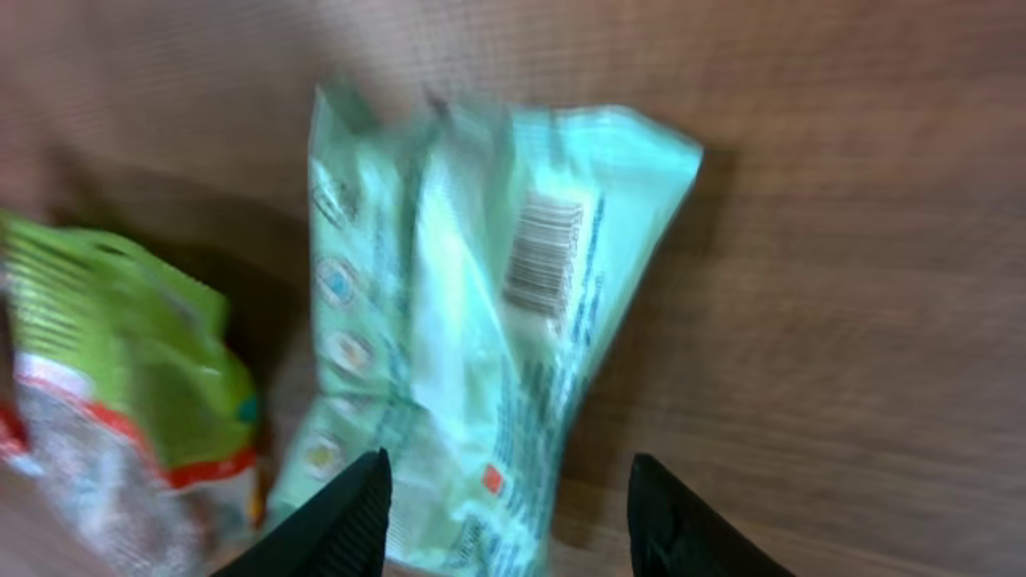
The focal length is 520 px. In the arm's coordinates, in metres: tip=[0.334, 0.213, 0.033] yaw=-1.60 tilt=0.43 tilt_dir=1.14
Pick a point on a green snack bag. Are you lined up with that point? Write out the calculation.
Green snack bag: at (492, 210)
Going straight down, the gripper lands at: (539, 432)
Gap right in the image: about -0.011 m
Gap up in the image: about 0.046 m
Image right, in the arm's axes = (cos(yaw), sin(yaw)) = (cos(-1.60), sin(-1.60)) = (-0.029, -1.000)
Image up, in the arm's axes = (-sin(yaw), cos(yaw)) = (1.000, -0.029)
Move = gap right * image right + gap up * image up = -0.011 * (-0.029, -1.000) + 0.046 * (1.000, -0.029) = (0.046, 0.010) m
New position = tip + move = (0.334, 0.213) + (0.046, 0.010) = (0.380, 0.223) m
Distance to move = sqrt(0.046^2 + 0.010^2) = 0.047 m
Lined up (within 0.02 m)? 0.047 >= 0.02, so no
